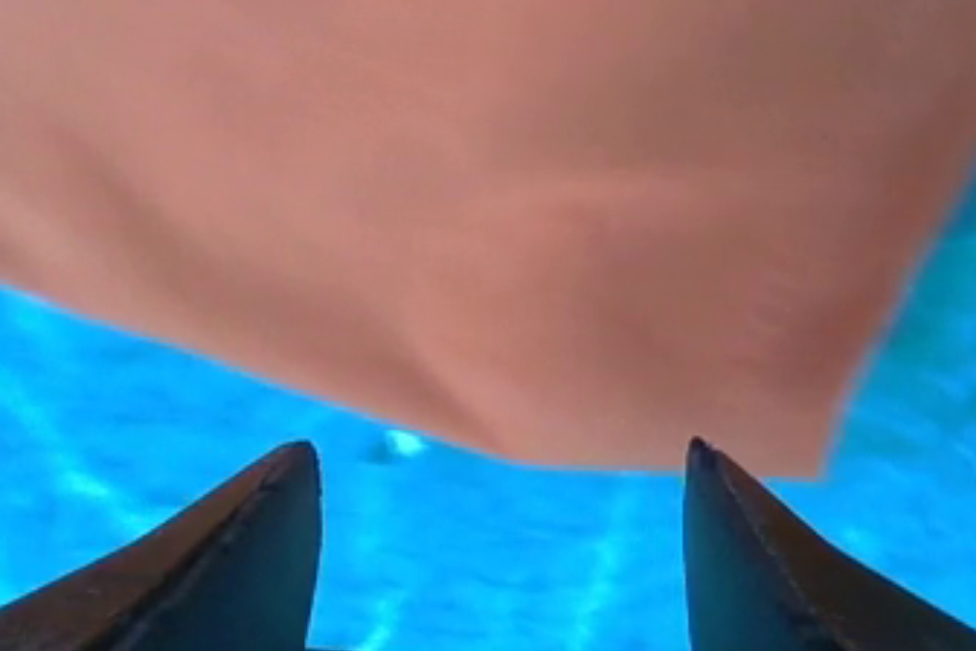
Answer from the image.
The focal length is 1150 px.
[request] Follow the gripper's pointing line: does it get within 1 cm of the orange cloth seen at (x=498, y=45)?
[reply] No
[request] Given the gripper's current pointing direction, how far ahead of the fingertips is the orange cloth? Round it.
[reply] 6 cm
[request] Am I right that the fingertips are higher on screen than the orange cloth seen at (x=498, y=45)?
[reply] No
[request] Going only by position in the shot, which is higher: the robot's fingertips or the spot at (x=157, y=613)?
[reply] The robot's fingertips
